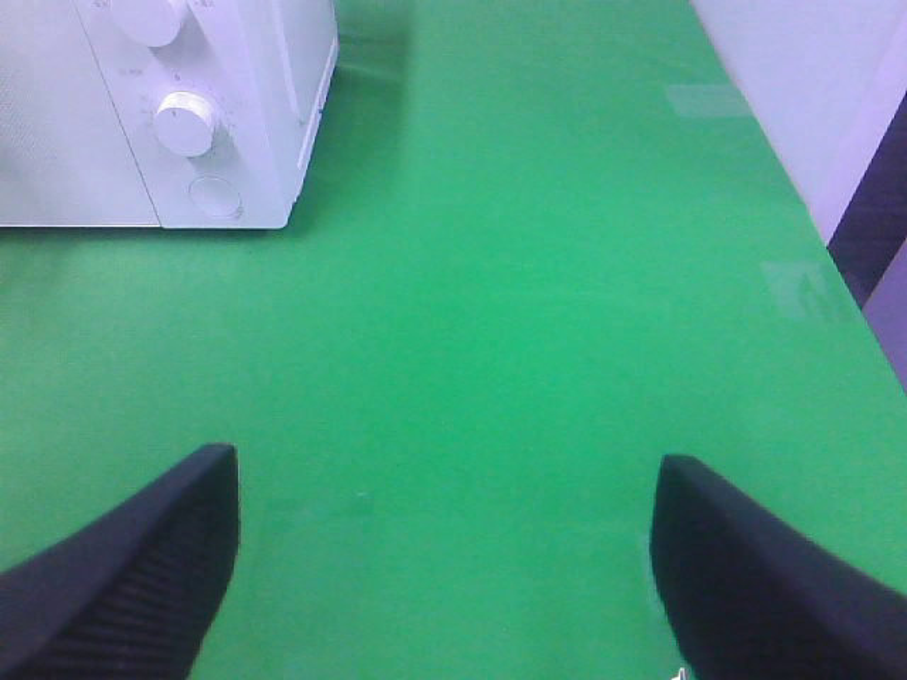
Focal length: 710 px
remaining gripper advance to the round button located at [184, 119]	13.7 inches.
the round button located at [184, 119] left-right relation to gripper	Left.
